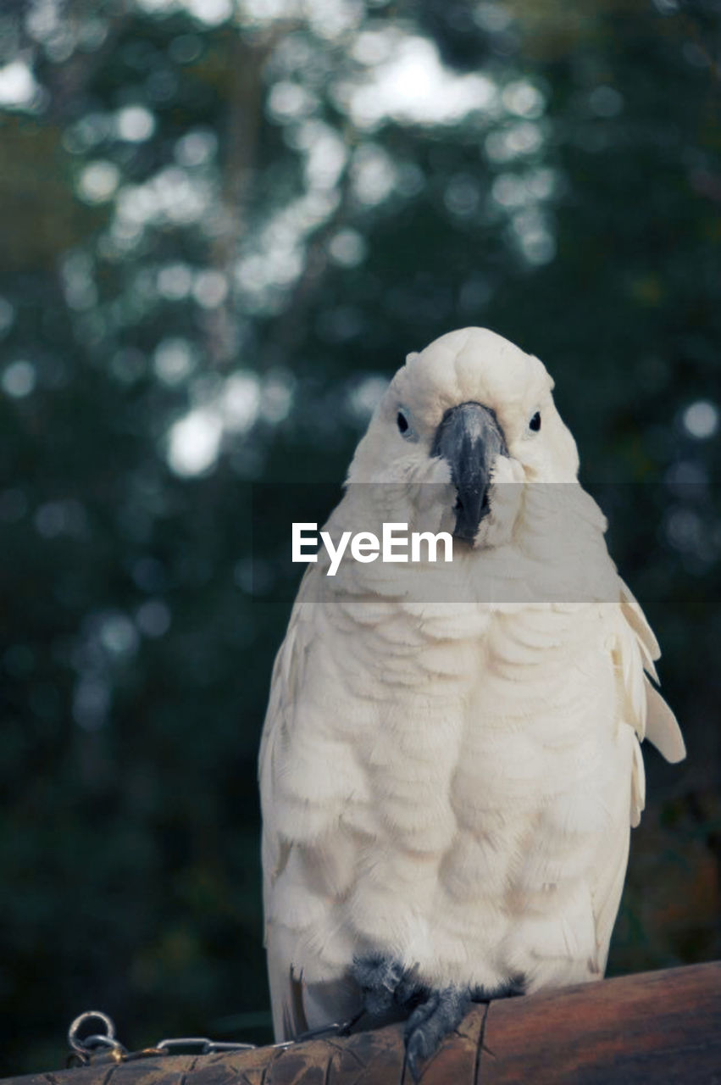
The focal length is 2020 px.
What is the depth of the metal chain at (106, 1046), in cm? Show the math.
Endpoints: (69, 1061), (254, 1044)
True span ≈ 7.4 cm
Apparent span = √((254 - 69)² + (1061 - 1044)²) = 186 px
Distance = focal length × true span / apparent span = 2020 × 7.4 / 186 = 80.4 cm
